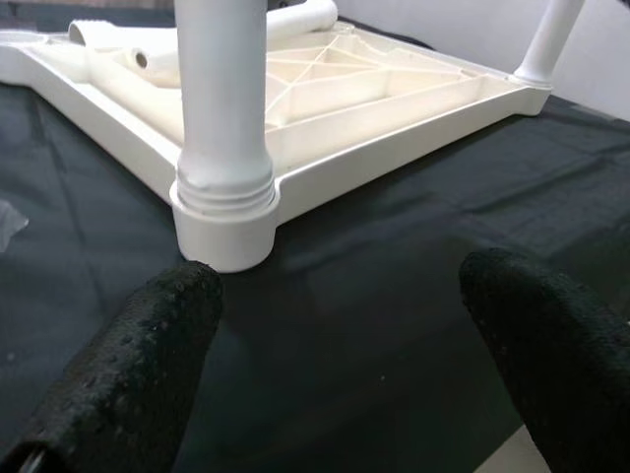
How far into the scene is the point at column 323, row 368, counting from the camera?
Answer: 17.5 cm
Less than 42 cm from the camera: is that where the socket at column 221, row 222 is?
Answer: yes
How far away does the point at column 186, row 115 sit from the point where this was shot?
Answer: 16.9 cm
